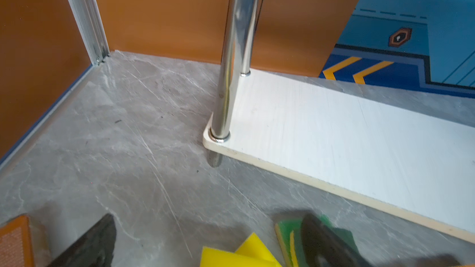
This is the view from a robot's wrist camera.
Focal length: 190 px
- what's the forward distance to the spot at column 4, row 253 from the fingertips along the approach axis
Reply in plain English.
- Looks like 0.046 m.
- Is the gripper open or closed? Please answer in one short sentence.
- The gripper is open.
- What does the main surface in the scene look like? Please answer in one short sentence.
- It is a grey surface with a marble-like pattern.
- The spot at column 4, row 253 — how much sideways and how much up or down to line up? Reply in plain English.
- Adjust 0.190 m left and 0.100 m down.
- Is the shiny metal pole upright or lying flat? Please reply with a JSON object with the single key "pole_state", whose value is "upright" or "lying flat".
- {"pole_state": "upright"}
